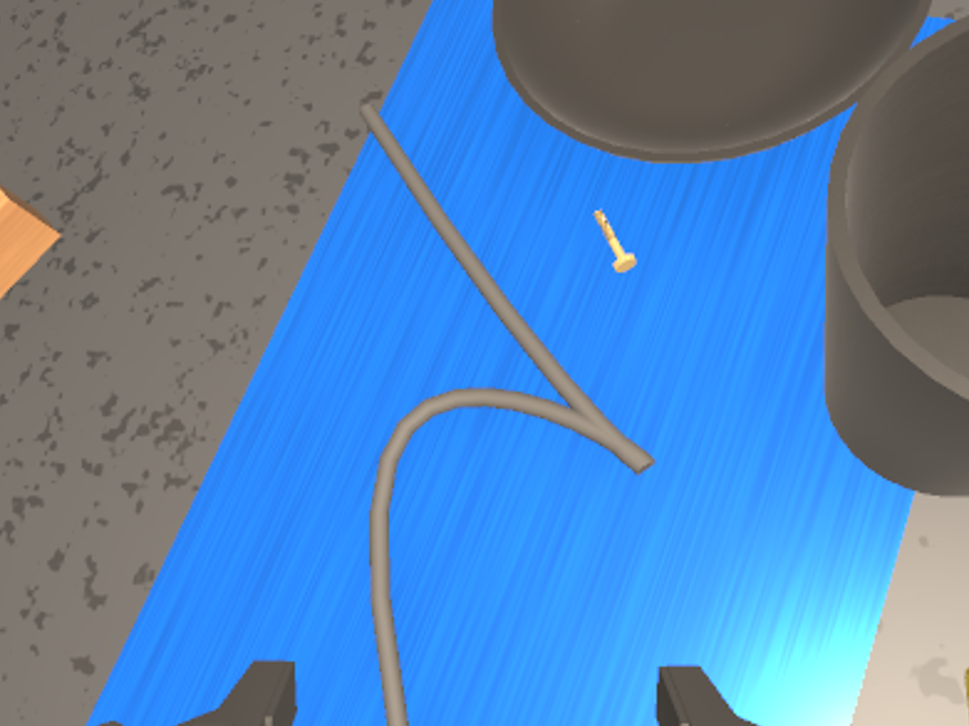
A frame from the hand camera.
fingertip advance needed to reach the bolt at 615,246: 14 centimetres
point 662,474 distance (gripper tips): 12 centimetres
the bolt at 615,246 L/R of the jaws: right
